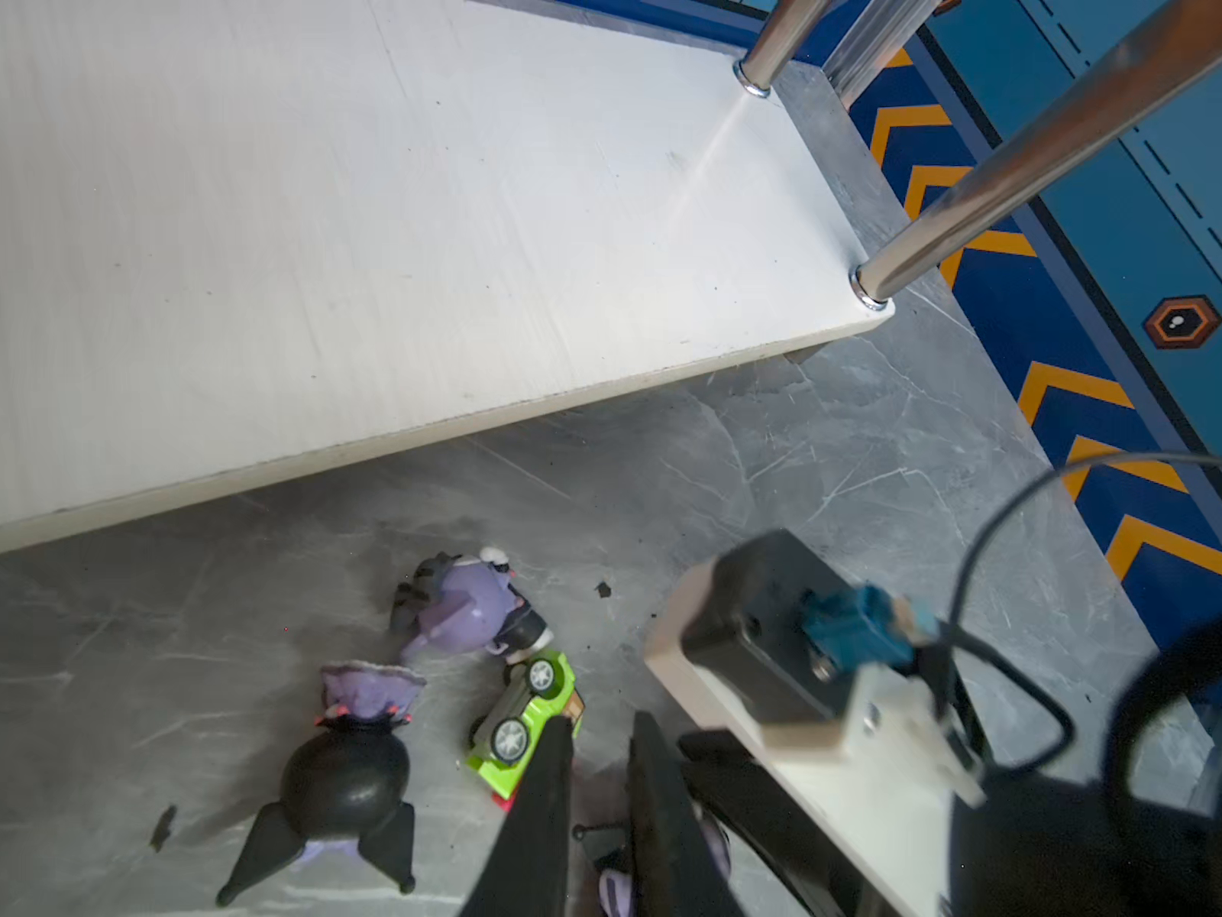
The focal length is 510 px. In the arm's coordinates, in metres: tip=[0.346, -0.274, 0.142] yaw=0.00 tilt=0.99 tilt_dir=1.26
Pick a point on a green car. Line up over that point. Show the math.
Green car: pixel (540, 695)
Going straight down, the gripper lands at: (452, 732)
Offset right in the picture ≈ 0.025 m
Offset up in the picture ≈ 0.012 m
Picture right, in the arm's axes = (cos(yaw), sin(yaw)) = (cos(0.00), sin(0.00)) = (1.000, 0.000)
Picture up, in the arm's axes = (-sin(yaw), cos(yaw)) = (0.000, 1.000)
Move = offset right × picture right + offset up × picture up = 0.025 × (1.000, 0.000) + 0.012 × (0.000, 1.000) = (0.025, 0.012) m
New position = tip + move = (0.346, -0.274) + (0.025, 0.012) = (0.371, -0.262) m
Length of the move = √(0.025² + 0.012²) = 0.028 m
Already lined up (within 0.02 m)? 0.028 ≥ 0.02, so no
